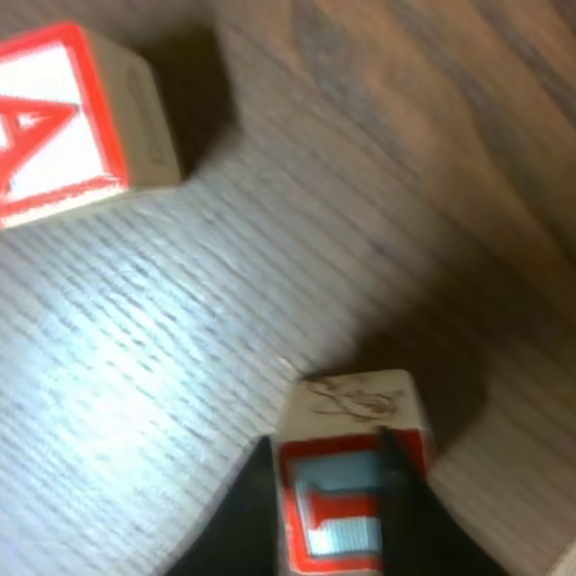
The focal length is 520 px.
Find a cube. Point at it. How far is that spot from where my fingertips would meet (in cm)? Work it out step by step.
Where the fingertips would meet: pixel (309, 476), depth ≈ 9.5 cm
Cube: pixel (50, 101), depth ≈ 8.9 cm
Forward = object depth − fingertip depth = 8.9 − 9.5 = -0.6 cm
Right of the fingertips ≈ -4.5 cm
Down from the fingertips ≈ -6.7 cm
Straight-line distance = √(forward² + right² + down²) = √((-0.6)² + (-4.5)² + (-6.7)²) = 8.1 cm
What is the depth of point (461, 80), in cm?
11.1
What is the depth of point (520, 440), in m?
0.126
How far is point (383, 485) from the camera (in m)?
0.074
